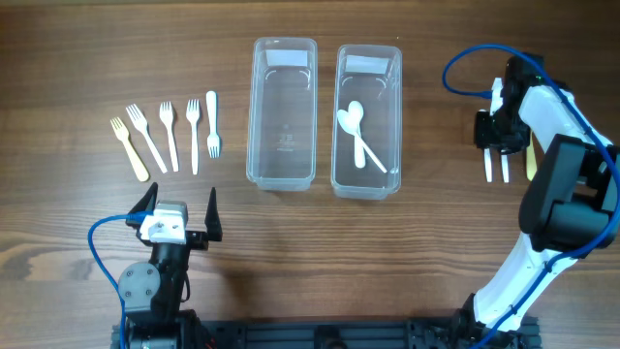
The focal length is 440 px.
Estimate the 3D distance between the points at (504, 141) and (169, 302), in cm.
65.8
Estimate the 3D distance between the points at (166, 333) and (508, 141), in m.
0.68
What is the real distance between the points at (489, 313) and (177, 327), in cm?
45.7
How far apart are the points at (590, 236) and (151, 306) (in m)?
0.55
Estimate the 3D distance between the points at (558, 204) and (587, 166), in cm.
6.7
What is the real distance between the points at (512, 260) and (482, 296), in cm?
10.0
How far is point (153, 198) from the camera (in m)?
0.74
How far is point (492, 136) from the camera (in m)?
0.85
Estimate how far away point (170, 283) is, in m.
0.63
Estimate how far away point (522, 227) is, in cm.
55.3
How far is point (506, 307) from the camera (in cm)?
63.6
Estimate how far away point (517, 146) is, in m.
0.85
